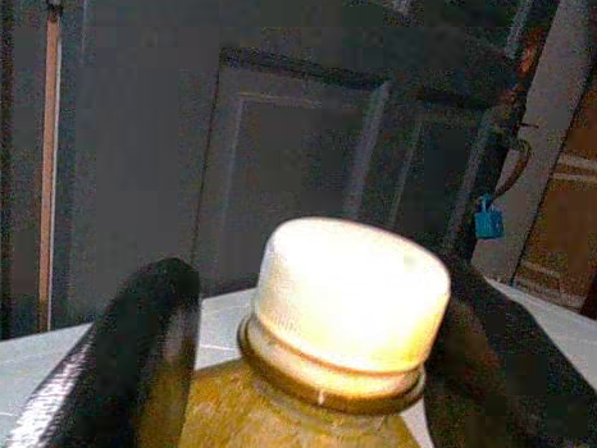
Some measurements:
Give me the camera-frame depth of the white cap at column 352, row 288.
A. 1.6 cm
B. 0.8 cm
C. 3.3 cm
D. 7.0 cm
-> D
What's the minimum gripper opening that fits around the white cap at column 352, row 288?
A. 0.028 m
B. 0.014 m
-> A
